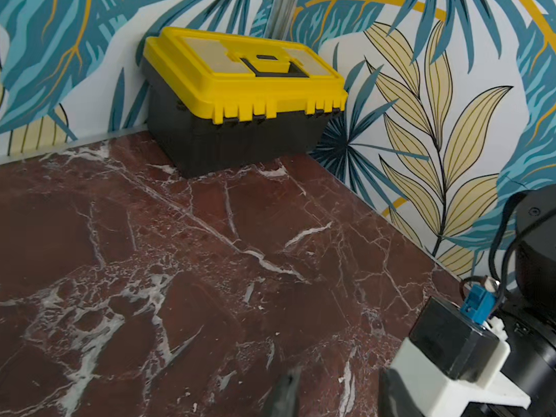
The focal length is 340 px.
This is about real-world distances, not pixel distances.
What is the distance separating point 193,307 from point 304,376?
16.2cm

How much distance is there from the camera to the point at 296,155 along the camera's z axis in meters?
0.778

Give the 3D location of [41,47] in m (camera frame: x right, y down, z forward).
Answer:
(-0.301, -0.198, 0.497)

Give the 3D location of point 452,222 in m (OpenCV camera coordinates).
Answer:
(0.388, 0.030, 0.711)

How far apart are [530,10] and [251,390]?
0.672m

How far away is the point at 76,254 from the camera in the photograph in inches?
18.32

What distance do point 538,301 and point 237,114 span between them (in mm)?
447

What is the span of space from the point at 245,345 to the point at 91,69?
1.455 ft

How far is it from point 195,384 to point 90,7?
47.7 cm

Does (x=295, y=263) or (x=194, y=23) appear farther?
(x=194, y=23)

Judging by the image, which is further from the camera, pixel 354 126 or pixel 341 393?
pixel 354 126

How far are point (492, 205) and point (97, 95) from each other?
2.440ft

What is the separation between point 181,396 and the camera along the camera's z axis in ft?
1.291

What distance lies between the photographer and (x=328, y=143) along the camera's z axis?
0.834m

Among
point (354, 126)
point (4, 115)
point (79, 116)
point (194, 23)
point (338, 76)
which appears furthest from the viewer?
point (354, 126)

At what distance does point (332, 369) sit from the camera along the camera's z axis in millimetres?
463

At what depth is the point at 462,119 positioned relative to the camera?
2.030ft

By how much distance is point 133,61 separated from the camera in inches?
23.81

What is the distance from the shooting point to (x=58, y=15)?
0.484 metres

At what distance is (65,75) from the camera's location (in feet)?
1.776

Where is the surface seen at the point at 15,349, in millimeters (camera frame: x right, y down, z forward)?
(-244, 124, 383)

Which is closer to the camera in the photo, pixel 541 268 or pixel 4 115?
pixel 541 268

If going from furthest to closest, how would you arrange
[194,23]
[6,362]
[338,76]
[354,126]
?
[354,126]
[338,76]
[194,23]
[6,362]
